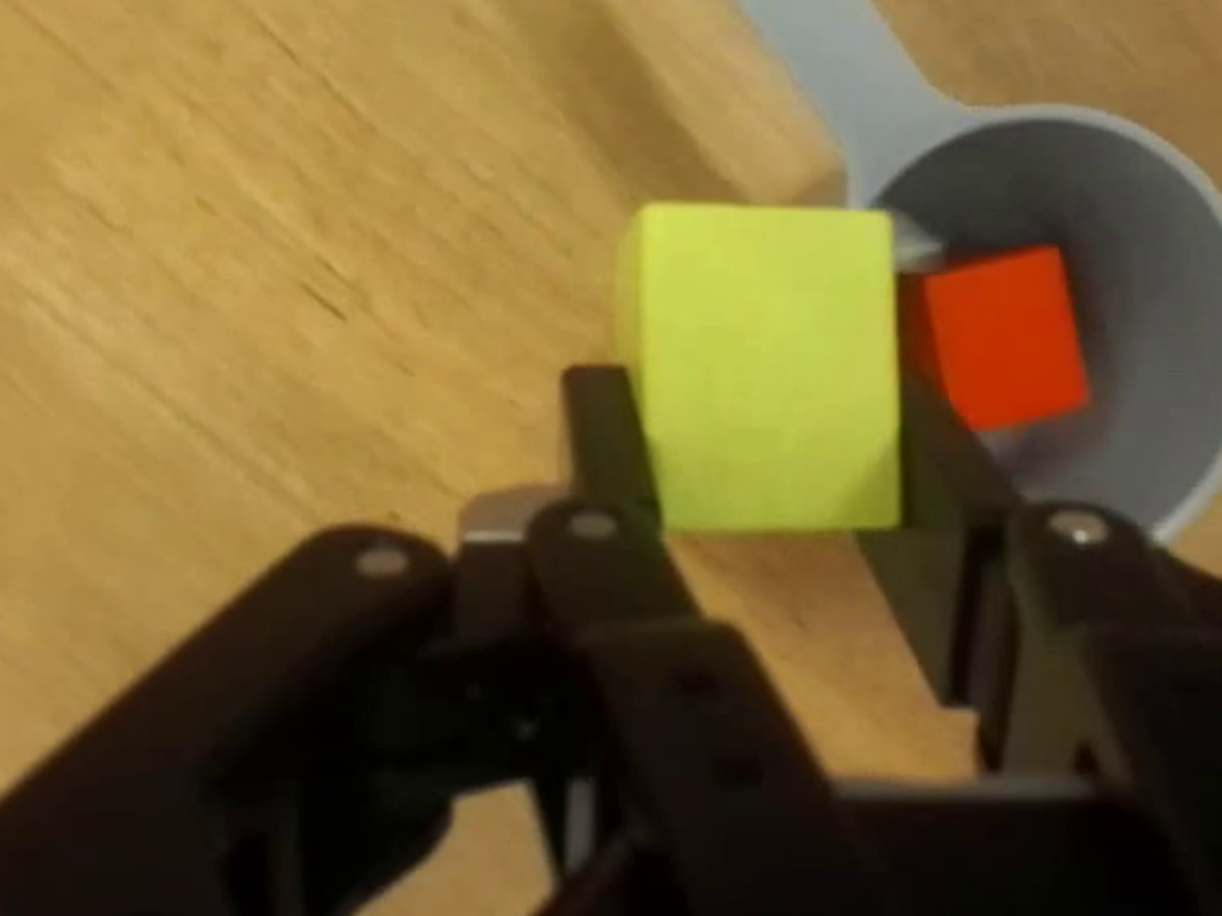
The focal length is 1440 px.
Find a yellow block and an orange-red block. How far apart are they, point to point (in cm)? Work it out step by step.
Yellow block: at (754, 283), depth ≈ 14.8 cm
Orange-red block: at (989, 336), depth ≈ 27.0 cm
Offset in the image plane ≈ 6.8 cm
Depth offset = 27.0 - 14.8 = 12.2 cm
Total distance = √(offset in the image plane² + depth offset²) = √(6.8² + 12.2²) = 14.0 cm
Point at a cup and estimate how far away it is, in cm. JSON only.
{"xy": [1022, 175], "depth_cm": 27.9}
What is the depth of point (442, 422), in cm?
30.2
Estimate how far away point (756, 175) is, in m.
0.31
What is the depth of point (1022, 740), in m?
0.12
